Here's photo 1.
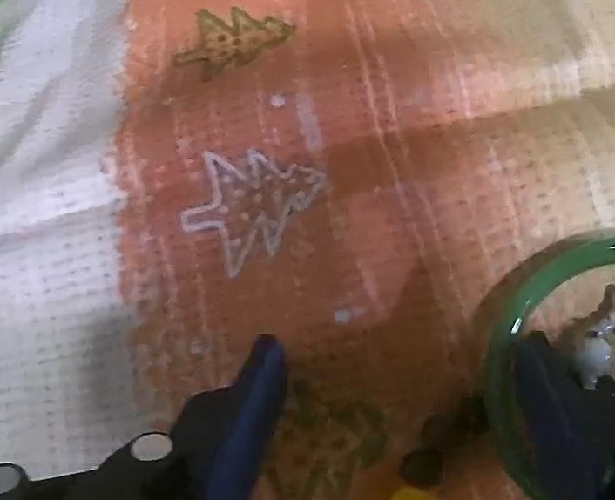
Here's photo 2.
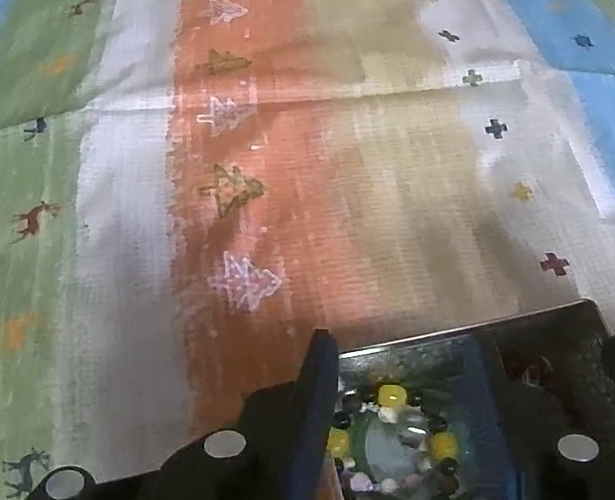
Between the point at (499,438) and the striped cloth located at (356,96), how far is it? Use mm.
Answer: 334 millimeters
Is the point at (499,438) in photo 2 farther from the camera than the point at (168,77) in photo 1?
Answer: no
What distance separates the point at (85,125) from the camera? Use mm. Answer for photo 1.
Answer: 168 millimeters
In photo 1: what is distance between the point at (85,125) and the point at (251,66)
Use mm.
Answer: 60 millimeters
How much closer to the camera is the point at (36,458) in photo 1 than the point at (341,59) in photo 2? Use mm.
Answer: 268 millimeters
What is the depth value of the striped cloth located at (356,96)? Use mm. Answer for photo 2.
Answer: 382 millimeters
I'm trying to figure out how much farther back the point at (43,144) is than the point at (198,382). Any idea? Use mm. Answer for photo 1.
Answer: 34 millimeters
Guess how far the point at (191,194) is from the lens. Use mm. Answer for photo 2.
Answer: 336 millimeters
